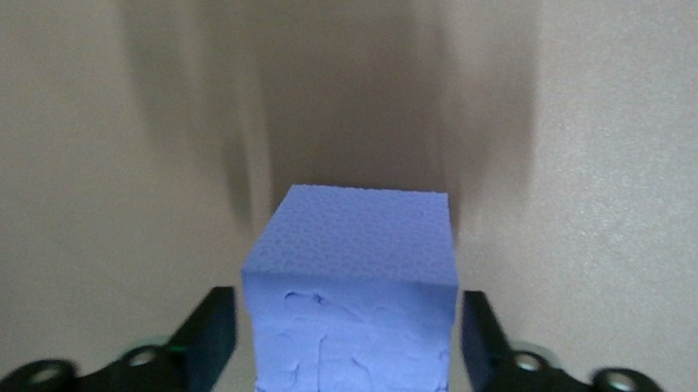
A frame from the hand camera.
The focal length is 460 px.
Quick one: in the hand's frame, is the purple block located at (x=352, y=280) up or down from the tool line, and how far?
3.2 centimeters up
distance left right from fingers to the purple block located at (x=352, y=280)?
0.4 centimeters to the right
